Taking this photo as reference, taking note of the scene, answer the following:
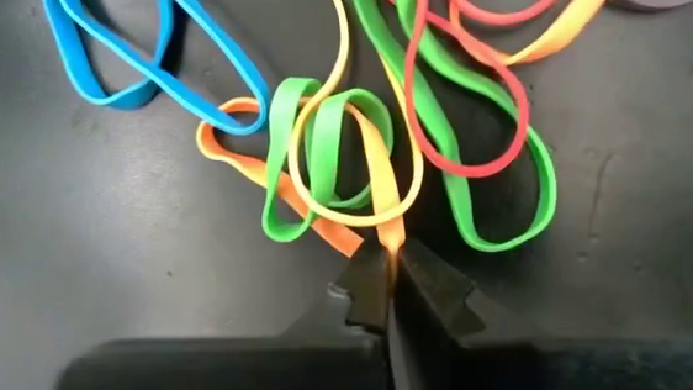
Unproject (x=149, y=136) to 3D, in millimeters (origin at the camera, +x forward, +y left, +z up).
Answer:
(117, 57, 17)

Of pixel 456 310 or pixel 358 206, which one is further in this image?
pixel 358 206

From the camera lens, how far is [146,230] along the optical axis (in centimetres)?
12.5

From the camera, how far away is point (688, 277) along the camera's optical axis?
0.274 ft

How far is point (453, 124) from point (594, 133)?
0.098ft

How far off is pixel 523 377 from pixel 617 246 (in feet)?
0.198

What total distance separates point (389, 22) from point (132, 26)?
7.2 centimetres

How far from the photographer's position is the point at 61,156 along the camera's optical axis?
5.10 inches

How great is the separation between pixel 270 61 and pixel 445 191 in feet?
0.179

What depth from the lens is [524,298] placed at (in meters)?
0.095

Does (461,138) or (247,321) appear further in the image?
(247,321)

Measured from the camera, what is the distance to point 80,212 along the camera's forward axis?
0.433 feet

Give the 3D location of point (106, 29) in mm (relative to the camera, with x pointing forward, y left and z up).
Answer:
(113, 67, 47)

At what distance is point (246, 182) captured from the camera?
0.363ft

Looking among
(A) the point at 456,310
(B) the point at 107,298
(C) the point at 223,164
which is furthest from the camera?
(B) the point at 107,298

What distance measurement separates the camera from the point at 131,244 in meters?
0.128

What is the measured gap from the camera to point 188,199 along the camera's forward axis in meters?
0.118

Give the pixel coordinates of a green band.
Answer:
[322, 148]

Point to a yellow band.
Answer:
(377, 148)
